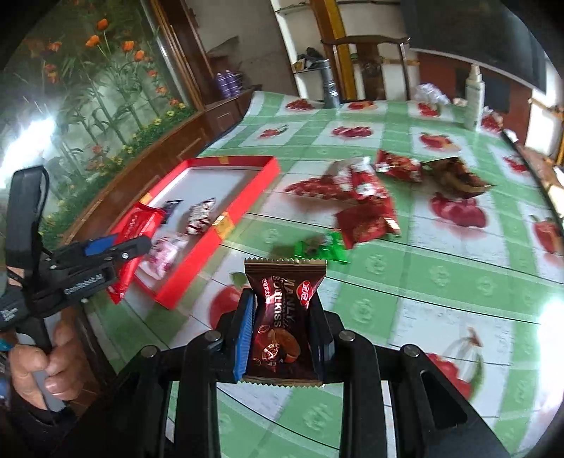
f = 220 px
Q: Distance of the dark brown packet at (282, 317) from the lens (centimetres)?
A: Somewhere near 9.6 cm.
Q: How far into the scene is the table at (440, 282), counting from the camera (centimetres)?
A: I'd estimate 15.9 cm.
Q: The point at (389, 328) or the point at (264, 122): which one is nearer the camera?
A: Looks like the point at (389, 328).
